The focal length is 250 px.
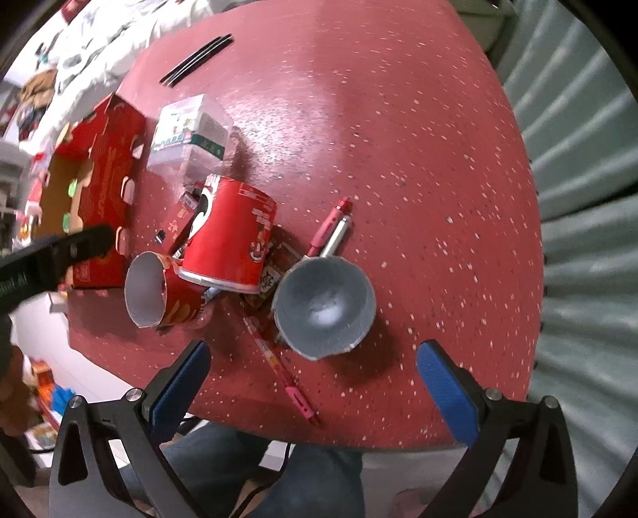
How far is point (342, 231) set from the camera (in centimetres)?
22.5

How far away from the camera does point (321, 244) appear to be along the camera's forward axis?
225mm

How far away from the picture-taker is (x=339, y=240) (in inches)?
8.90
